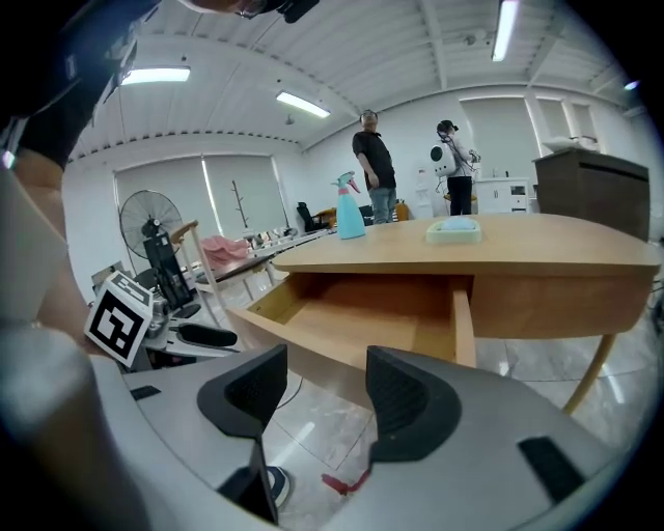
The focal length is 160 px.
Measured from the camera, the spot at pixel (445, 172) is 1.396 metres away.
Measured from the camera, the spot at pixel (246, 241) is 2.455 metres away.
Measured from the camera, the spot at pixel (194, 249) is 2.189 metres away.
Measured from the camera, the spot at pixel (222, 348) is 0.171 metres away.
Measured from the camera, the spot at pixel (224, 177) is 2.483 metres away.
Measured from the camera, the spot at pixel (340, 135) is 3.011 metres away.
